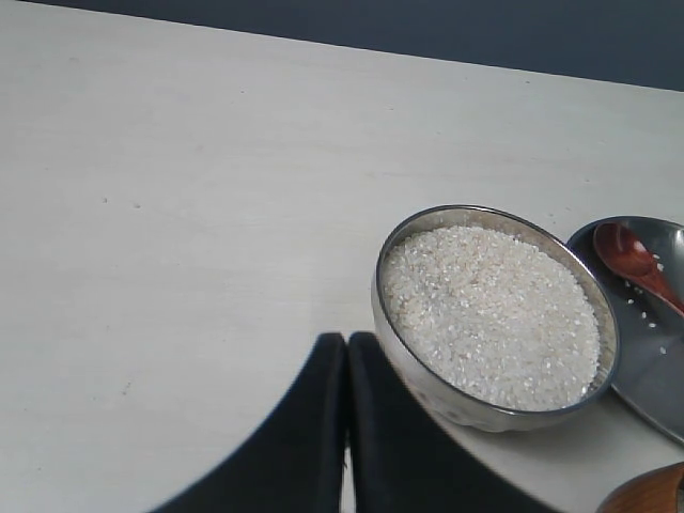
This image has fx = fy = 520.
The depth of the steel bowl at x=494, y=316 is 12 in.
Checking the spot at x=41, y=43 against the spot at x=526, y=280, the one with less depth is the spot at x=526, y=280.
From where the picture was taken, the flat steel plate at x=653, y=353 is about 14 in away.
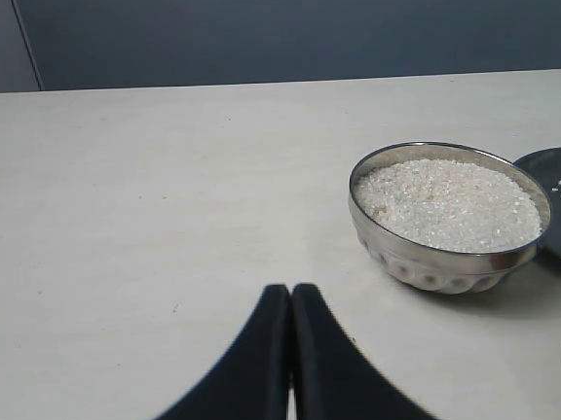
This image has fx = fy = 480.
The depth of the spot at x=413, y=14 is 31 in.
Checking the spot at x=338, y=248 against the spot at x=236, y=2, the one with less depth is the spot at x=338, y=248.
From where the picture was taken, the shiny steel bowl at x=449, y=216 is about 13 in away.
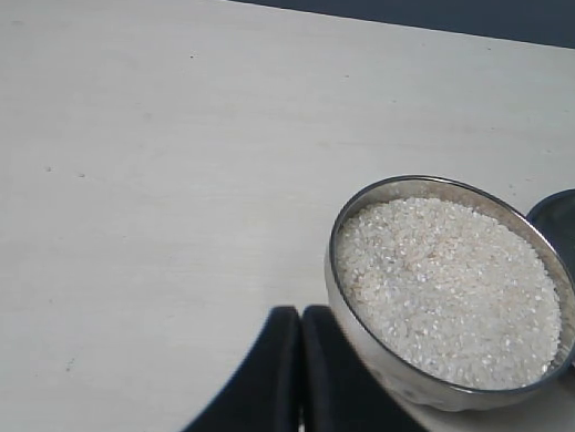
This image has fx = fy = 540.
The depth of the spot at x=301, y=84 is 18 in.
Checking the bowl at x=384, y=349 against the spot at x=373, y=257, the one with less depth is the bowl at x=384, y=349.
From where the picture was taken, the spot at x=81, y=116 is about 15 in away.
